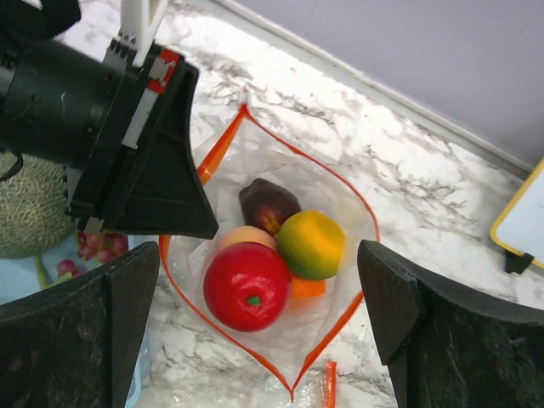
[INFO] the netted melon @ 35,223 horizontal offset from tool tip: Left 22.9 centimeters.
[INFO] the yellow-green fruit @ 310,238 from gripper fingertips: 18.4 centimeters.
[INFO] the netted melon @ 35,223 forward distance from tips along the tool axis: 11.9 centimeters.
